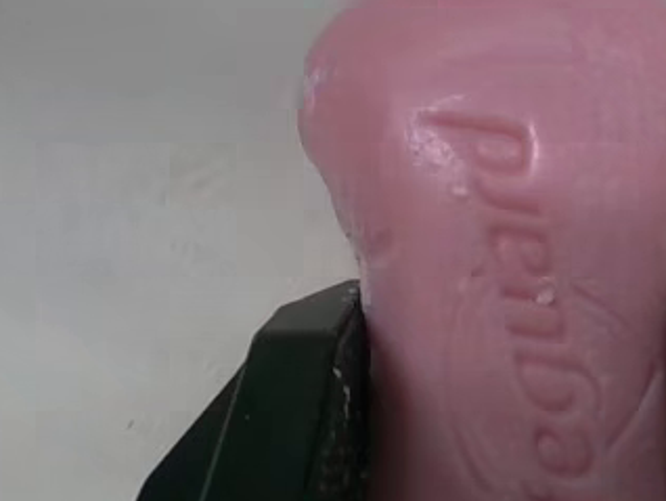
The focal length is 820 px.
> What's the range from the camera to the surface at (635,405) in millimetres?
77 mm, roughly.
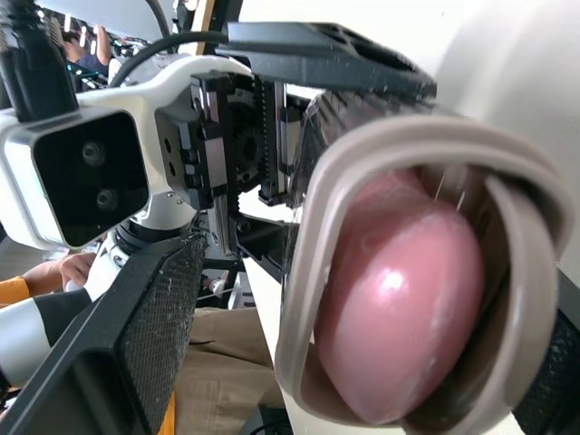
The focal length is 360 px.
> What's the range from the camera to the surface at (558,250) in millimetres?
61 mm, roughly.
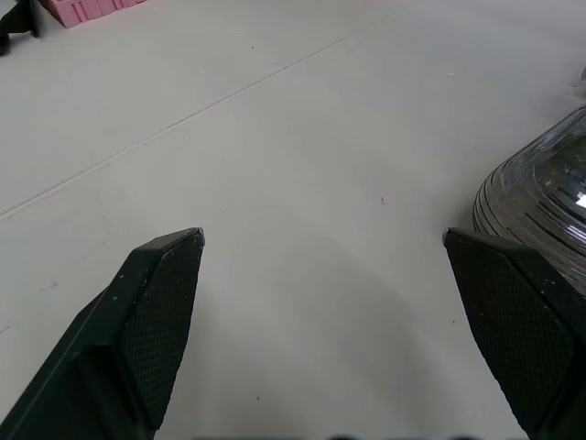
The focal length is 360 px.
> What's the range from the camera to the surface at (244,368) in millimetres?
131 mm, roughly.
